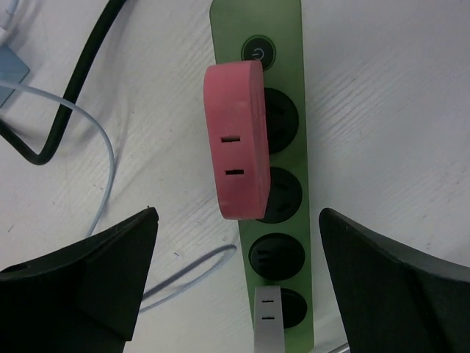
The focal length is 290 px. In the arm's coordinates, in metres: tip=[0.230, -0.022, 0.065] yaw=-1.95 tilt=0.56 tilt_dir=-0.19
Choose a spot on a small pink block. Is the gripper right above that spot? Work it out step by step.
Small pink block: pixel (233, 84)
Where the gripper would land: (248, 179)
Error right in the image ≈ 0.003 m
Error up in the image ≈ 0.065 m
Image right, in the arm's axes = (cos(yaw), sin(yaw)) = (cos(-1.95), sin(-1.95)) = (-0.370, -0.929)
Image up, in the arm's axes = (-sin(yaw), cos(yaw)) = (0.929, -0.370)
Move = error right × image right + error up × image up = 0.003 × (-0.370, -0.929) + 0.065 × (0.929, -0.370) = (0.059, -0.027) m
Goal = tip + move = (0.230, -0.022) + (0.059, -0.027) = (0.289, -0.049) m
Length of the move = √(0.059² + (-0.027)²) = 0.065 m
Lined up (within 0.02 m)? 0.065 ≥ 0.02, so no
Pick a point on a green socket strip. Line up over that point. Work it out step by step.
Green socket strip: pixel (252, 29)
Where the gripper would land: (248, 179)
Error right in the image ≈ 0.005 m
Error up in the image ≈ 0.090 m
Image right, in the arm's axes = (cos(yaw), sin(yaw)) = (cos(-1.95), sin(-1.95)) = (-0.370, -0.929)
Image up, in the arm's axes = (-sin(yaw), cos(yaw)) = (0.929, -0.370)
Move = error right × image right + error up × image up = 0.005 × (-0.370, -0.929) + 0.090 × (0.929, -0.370) = (0.082, -0.038) m
Goal = tip + move = (0.230, -0.022) + (0.082, -0.038) = (0.312, -0.060) m
Length of the move = √(0.082² + (-0.038)²) = 0.090 m
Lined up before moving (within 0.02 m)? 0.090 ≥ 0.02, so no
